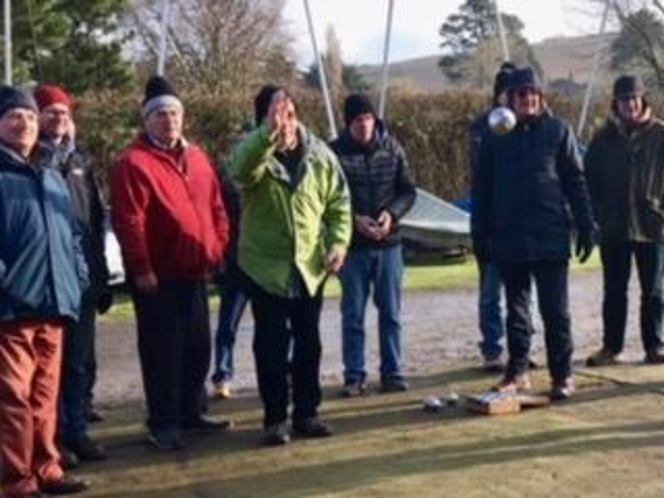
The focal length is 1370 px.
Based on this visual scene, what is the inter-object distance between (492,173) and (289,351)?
1788 millimetres

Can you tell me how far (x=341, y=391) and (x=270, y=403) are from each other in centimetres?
156

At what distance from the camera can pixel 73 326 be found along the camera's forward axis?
7.00 meters

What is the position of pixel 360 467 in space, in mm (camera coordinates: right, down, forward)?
(136, 1067, 6663)

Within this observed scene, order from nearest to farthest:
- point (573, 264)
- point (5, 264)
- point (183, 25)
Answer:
point (5, 264) < point (573, 264) < point (183, 25)

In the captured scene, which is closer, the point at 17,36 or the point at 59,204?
the point at 59,204

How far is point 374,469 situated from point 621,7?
33.0 m

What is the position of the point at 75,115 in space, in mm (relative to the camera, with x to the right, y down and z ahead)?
(-3204, -1673, 17027)

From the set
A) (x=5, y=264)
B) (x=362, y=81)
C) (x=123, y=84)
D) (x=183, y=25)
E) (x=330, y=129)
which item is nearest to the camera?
(x=5, y=264)

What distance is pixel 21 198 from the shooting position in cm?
617

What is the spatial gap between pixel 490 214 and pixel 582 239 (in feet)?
1.87

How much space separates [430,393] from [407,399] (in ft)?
0.83

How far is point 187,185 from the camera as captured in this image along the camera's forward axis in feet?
23.7

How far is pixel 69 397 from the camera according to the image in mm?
7087

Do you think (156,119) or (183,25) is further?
(183,25)

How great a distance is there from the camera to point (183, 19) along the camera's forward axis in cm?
3815

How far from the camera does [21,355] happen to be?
242 inches

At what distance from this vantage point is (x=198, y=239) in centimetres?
718

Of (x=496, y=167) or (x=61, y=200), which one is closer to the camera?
(x=61, y=200)

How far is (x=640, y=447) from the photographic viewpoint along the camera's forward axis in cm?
690

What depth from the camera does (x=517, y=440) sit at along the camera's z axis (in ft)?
23.3

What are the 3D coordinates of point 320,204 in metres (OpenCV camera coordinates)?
(-0.06, -0.24, 7.47)

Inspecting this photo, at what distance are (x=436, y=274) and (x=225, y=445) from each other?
29.5 ft
